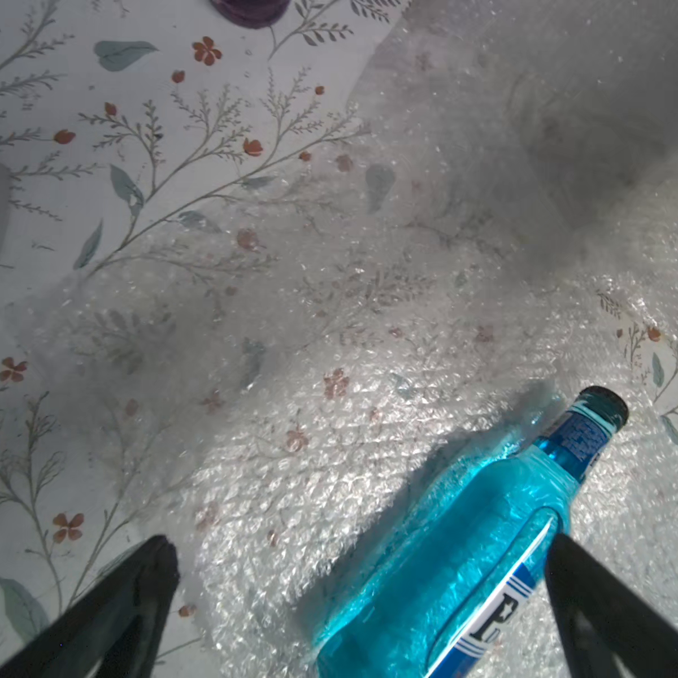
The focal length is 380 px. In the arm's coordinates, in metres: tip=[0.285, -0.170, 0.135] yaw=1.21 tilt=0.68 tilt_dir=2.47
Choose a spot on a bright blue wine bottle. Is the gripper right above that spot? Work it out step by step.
Bright blue wine bottle: pixel (445, 582)
Going straight down, the gripper lands at: (306, 474)
Offset right in the image ≈ 0.058 m
Offset up in the image ≈ -0.039 m
Image right, in the arm's axes = (cos(yaw), sin(yaw)) = (cos(1.21), sin(1.21)) = (0.353, 0.936)
Image up, in the arm's axes = (-sin(yaw), cos(yaw)) = (-0.936, 0.353)
Move = offset right · image right + offset up · image up = 0.058 · (0.353, 0.936) + (-0.039) · (-0.936, 0.353) = (0.057, 0.041) m
Goal = tip + move = (0.285, -0.170) + (0.057, 0.041) = (0.342, -0.129) m
Distance to move = √(0.057² + 0.041²) = 0.070 m
Lined up (within 0.02 m)? 0.070 ≥ 0.02, so no
